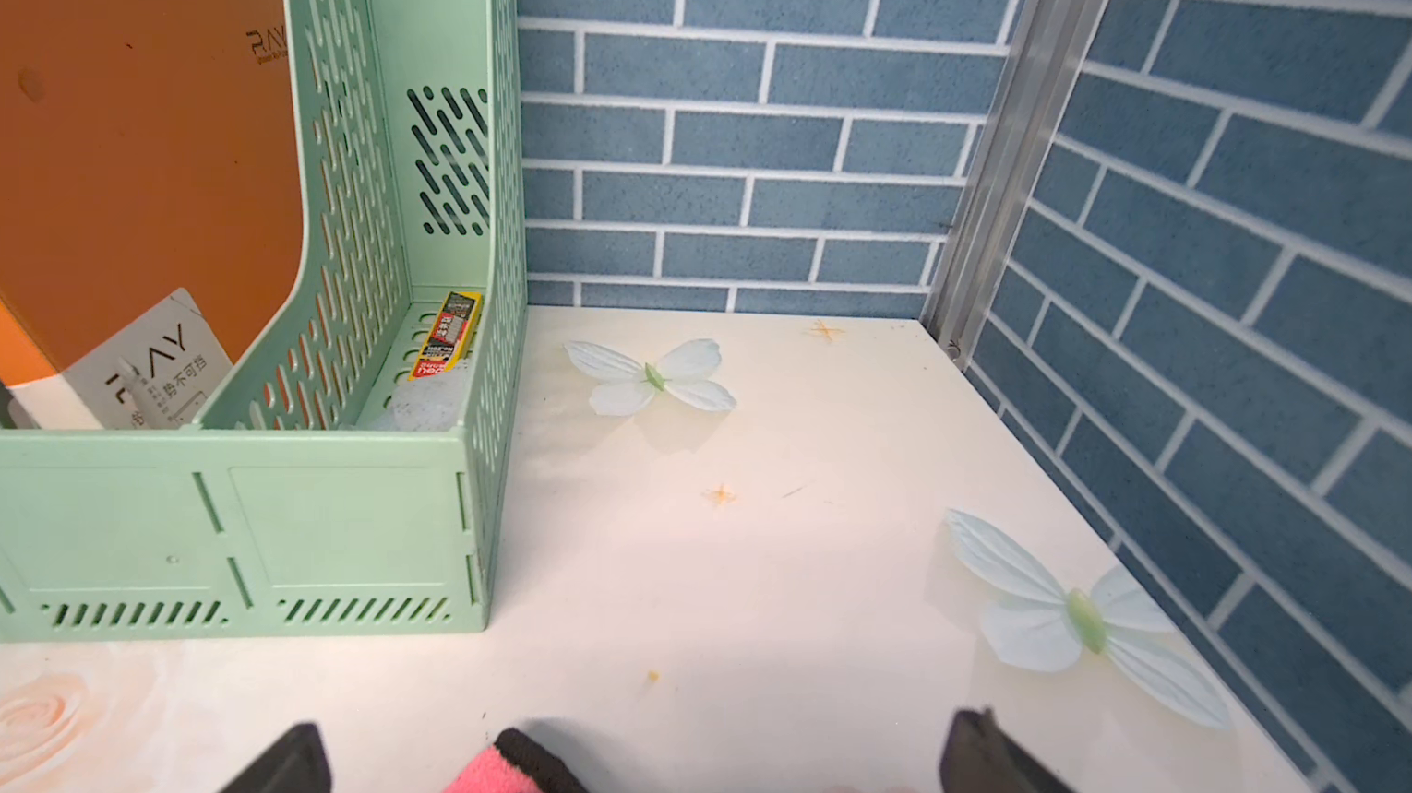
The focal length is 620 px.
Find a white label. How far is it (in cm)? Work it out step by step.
Location: (145, 379)
Edge pixels: (96, 418), (213, 334)
Size in pixels = sqrt((213 - 96)^2 + (418 - 334)^2) = 144 px
Actual size ≈ 5.3 cm
Distance from the camera = focal length * actual size / size in pixels = 620 * 5.3 / 144 = 22.8 cm
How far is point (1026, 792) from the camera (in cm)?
7.5
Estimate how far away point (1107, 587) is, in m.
0.28
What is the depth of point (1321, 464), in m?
0.26
